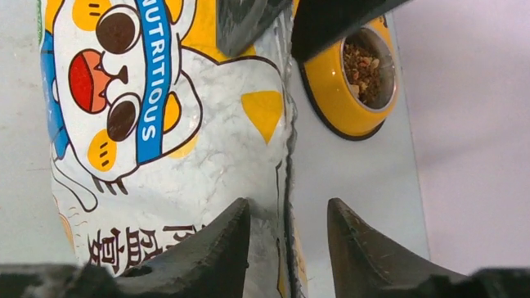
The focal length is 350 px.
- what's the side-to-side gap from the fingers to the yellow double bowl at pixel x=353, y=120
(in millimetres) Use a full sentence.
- To be in line with the yellow double bowl at pixel x=353, y=120, the fingertips should slide 100 mm right.
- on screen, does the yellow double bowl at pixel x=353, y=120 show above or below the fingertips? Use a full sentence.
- The yellow double bowl at pixel x=353, y=120 appears above the fingertips in the picture.
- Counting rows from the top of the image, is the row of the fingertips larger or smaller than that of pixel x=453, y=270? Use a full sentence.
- The row number is smaller for the fingertips.
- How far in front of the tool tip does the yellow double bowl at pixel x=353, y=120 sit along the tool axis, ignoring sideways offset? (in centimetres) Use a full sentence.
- The axial distance from the jaws to the yellow double bowl at pixel x=353, y=120 is 30.9 cm.
